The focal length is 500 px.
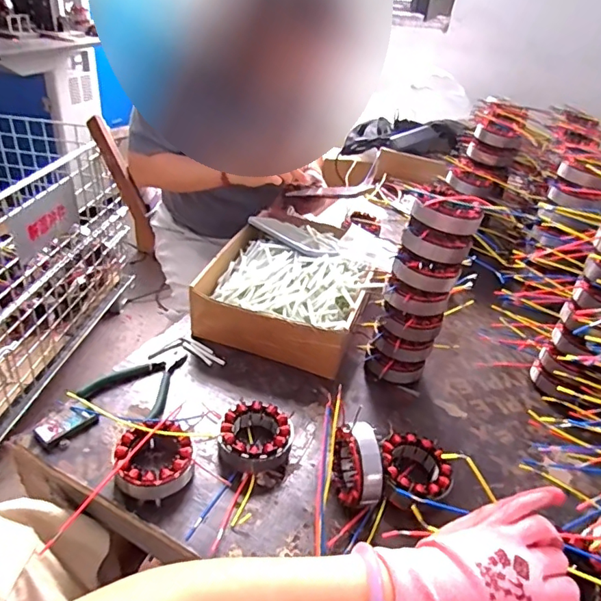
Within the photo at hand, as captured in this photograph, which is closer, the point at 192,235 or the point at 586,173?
the point at 586,173

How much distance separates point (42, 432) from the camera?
57.1cm

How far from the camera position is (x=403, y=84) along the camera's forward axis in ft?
5.08

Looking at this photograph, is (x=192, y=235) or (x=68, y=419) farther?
(x=192, y=235)

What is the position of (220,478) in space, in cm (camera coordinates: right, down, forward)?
(-9.2, 20.3, 56.5)

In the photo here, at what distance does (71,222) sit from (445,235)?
996mm

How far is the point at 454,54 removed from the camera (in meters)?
1.91

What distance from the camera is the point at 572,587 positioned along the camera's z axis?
0.37 m

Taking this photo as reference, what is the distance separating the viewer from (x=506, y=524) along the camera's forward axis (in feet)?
1.28

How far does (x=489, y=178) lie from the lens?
3.125 feet

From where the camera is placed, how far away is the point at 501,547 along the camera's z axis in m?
0.38

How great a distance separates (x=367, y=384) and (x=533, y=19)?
66.38 inches

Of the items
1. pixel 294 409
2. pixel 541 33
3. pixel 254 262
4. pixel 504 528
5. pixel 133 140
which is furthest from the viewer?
pixel 541 33

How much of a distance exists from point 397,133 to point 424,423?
3.105 ft

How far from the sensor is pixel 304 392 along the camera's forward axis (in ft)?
2.30

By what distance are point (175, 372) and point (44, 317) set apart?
70.3 centimetres

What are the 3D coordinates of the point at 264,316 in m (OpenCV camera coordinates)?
(-0.050, 0.022, 0.689)

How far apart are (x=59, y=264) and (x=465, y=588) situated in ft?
3.89

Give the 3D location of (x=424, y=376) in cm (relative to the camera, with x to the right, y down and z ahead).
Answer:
(18.6, 11.3, 75.0)

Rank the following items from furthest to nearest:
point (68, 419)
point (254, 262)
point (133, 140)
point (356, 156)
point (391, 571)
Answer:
point (356, 156) > point (133, 140) > point (254, 262) > point (68, 419) > point (391, 571)

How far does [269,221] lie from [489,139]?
46.3cm

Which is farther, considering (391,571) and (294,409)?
(294,409)

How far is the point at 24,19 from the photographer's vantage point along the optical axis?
1.58m
